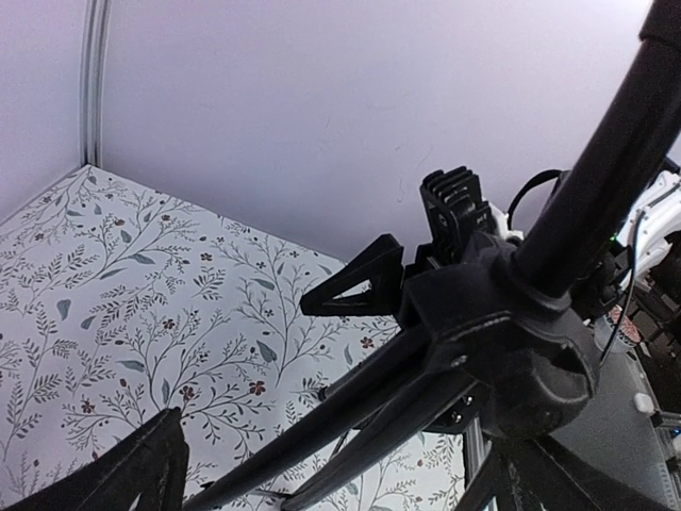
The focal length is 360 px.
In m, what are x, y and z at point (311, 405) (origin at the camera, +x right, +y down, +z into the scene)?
(-0.028, 0.168, 0.371)

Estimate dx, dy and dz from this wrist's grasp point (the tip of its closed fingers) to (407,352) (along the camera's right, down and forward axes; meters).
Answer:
(0.019, -0.024, 0.002)

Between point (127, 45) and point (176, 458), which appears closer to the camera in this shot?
point (176, 458)

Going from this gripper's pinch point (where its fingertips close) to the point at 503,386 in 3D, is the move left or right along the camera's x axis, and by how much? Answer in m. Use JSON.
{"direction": "right", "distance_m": 0.040}

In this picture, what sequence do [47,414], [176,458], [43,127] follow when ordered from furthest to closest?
[43,127] → [47,414] → [176,458]

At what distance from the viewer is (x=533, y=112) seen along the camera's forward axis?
449 mm

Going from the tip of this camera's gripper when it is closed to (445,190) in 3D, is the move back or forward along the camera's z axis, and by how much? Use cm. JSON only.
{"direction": "forward", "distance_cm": 6.9}

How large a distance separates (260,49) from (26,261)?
43.6 cm

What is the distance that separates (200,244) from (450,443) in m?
0.43

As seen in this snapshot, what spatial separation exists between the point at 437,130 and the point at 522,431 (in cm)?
48.2

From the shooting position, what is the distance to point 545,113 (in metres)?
0.45

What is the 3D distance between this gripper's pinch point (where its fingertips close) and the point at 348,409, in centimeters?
1.4

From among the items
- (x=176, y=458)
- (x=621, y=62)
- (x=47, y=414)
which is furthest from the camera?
(x=621, y=62)

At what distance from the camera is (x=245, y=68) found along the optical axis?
18.67 inches

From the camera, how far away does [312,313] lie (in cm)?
24.7

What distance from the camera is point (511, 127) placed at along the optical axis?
0.47m

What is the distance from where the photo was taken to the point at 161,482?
78mm

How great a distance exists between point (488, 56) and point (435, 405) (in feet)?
1.55

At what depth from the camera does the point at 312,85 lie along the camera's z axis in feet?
1.57

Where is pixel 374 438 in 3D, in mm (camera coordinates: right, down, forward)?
(15, 77, 136)

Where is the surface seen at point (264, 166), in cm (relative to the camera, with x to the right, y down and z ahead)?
(-11.6, -13.4, 56.1)

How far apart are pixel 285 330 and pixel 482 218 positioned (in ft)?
1.07

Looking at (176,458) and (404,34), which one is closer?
(176,458)

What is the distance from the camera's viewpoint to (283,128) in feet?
1.71

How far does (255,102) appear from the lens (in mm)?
502

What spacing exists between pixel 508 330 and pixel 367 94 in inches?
18.17

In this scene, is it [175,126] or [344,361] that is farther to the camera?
[175,126]
